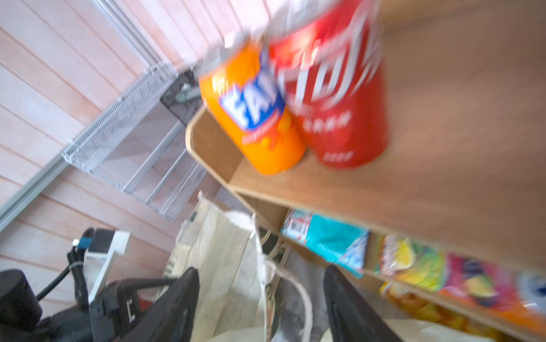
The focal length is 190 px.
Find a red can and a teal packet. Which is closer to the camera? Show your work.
Red can: at (323, 38), depth ≈ 9.5 cm
Teal packet: at (338, 240), depth ≈ 26.8 cm
Depths: 9.5 < 26.8
Closer to the camera: red can
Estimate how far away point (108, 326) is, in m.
0.24
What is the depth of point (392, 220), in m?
0.13
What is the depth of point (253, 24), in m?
0.40
